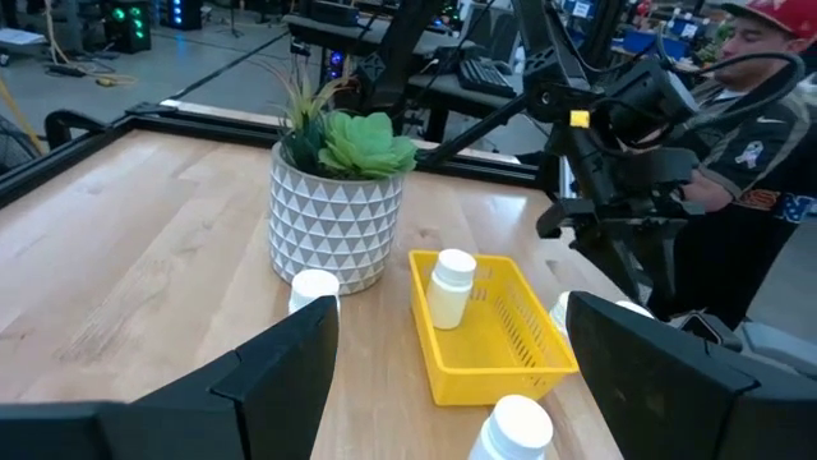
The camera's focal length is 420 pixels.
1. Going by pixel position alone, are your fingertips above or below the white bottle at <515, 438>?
Above
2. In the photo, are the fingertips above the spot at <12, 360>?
Yes
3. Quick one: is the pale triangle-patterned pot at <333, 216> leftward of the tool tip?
Yes
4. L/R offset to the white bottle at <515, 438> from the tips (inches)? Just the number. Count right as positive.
2.0
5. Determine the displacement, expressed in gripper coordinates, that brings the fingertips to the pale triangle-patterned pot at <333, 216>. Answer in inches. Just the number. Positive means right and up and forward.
[-3.2, -2.2, 10.1]
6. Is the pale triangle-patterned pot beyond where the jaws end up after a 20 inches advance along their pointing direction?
No
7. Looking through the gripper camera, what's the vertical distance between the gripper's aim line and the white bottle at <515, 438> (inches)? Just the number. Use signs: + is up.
-5.4
